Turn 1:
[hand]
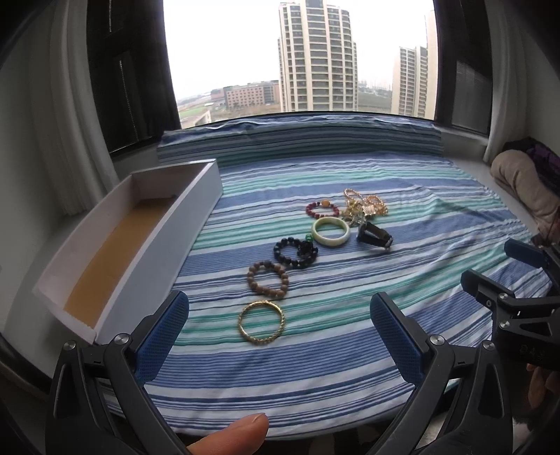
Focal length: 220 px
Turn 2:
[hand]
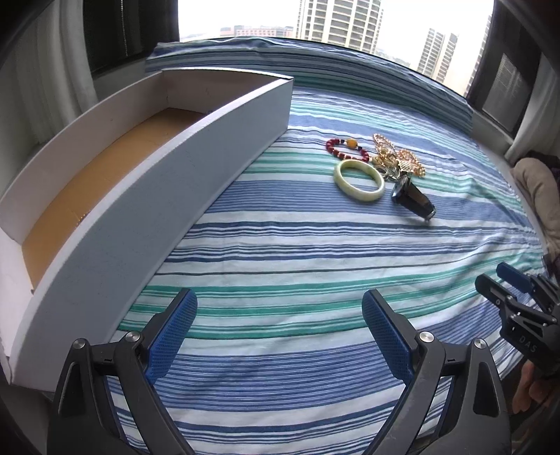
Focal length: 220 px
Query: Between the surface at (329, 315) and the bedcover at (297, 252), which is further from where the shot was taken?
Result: the bedcover at (297, 252)
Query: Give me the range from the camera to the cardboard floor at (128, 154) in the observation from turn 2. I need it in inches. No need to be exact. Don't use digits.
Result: twelve inches
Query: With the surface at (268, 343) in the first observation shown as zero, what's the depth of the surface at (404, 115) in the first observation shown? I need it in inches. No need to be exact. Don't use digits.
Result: twenty-one inches
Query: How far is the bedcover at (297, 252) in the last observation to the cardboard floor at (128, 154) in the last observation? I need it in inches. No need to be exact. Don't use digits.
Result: thirteen inches
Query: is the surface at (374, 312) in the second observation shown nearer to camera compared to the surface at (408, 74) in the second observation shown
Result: yes
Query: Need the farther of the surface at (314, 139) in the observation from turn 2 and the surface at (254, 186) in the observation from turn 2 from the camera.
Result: the surface at (314, 139) in the observation from turn 2
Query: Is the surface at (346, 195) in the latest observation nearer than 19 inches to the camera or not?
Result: yes
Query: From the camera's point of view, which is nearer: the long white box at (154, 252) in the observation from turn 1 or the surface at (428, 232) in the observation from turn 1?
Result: the long white box at (154, 252) in the observation from turn 1
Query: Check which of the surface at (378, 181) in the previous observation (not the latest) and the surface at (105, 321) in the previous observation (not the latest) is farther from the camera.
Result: the surface at (378, 181) in the previous observation (not the latest)
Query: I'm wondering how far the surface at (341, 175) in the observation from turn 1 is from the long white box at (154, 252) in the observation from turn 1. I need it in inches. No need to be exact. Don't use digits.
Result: twenty-one inches
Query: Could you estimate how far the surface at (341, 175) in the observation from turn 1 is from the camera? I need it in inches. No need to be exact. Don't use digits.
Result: twenty-four inches
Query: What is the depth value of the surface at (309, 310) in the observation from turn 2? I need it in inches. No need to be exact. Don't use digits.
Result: seven inches
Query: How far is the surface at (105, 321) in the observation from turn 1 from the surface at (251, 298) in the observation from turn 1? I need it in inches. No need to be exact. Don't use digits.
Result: nine inches
